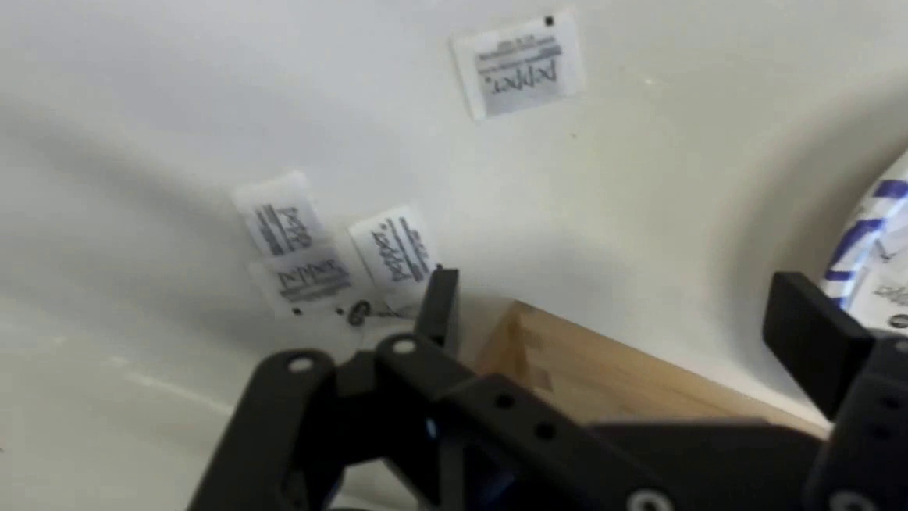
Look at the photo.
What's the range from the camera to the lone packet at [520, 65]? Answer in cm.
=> about 18.3 cm
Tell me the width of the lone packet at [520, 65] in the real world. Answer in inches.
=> about 1.0 in
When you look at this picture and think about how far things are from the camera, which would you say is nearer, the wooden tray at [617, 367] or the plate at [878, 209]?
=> the plate
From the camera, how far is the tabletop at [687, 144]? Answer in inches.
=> about 7.9 in
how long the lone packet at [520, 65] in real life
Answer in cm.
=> about 4.0 cm
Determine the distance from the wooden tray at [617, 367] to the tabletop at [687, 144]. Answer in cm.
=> about 8.8 cm
